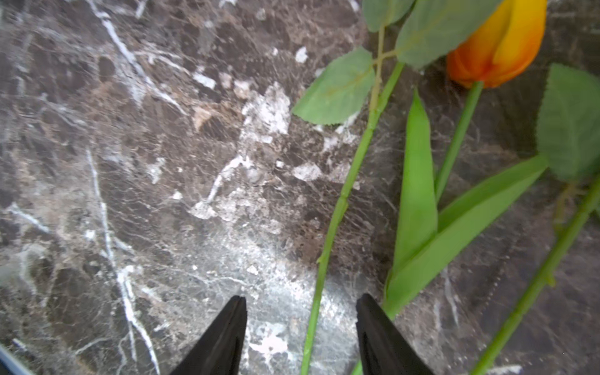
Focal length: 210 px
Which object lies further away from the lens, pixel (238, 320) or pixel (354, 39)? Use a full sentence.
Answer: Of the pair pixel (238, 320) and pixel (354, 39), the one farther out is pixel (354, 39).
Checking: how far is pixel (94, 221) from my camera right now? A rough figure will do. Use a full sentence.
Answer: Pixel (94, 221) appears at a camera distance of 0.16m.
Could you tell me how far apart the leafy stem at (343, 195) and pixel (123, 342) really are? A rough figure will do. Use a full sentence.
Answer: The vector from the leafy stem at (343, 195) to pixel (123, 342) has a length of 0.20m.
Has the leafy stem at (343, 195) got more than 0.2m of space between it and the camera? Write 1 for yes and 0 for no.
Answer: 0
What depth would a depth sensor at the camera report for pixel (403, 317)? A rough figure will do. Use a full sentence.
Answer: In camera coordinates, pixel (403, 317) has a depth of 0.13m.
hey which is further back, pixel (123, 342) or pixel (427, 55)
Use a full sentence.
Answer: Depth comparison of pixel (123, 342) and pixel (427, 55): the farther is pixel (123, 342).
